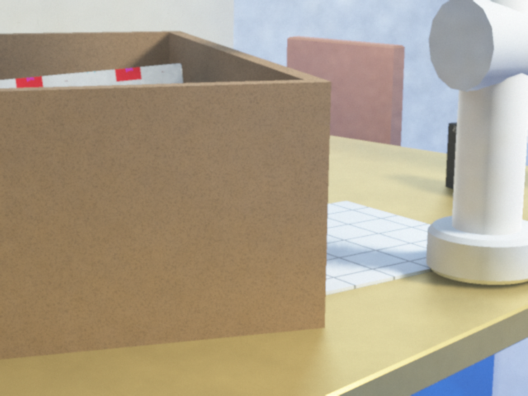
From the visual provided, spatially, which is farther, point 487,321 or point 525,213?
point 525,213

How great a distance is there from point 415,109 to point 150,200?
3159mm

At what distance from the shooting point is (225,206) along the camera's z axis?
774 mm

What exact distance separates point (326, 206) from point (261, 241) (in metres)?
0.050

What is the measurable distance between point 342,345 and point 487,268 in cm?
17.6

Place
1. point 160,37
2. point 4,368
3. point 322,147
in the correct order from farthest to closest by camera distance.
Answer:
point 160,37 > point 322,147 > point 4,368

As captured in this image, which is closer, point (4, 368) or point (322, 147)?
point (4, 368)

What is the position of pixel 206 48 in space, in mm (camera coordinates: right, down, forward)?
(-49, -128, 1010)

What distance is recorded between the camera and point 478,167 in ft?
2.988

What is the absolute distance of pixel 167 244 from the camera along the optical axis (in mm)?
767

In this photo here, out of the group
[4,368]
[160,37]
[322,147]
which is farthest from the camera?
[160,37]

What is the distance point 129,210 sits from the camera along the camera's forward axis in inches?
29.67

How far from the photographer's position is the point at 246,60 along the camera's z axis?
0.905m

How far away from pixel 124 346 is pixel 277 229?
0.126 metres

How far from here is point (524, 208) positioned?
117.8cm

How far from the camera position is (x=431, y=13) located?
3.790m

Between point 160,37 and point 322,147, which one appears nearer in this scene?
point 322,147

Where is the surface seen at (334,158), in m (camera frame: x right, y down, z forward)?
(0.085, -0.047, 1.420)

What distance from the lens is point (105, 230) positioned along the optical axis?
751mm

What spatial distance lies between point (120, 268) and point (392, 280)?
257 mm

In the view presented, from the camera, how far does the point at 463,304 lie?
2.862 ft

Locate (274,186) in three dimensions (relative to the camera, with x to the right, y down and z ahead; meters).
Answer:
(0.007, -0.007, 0.781)

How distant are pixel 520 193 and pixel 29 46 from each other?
0.470 metres
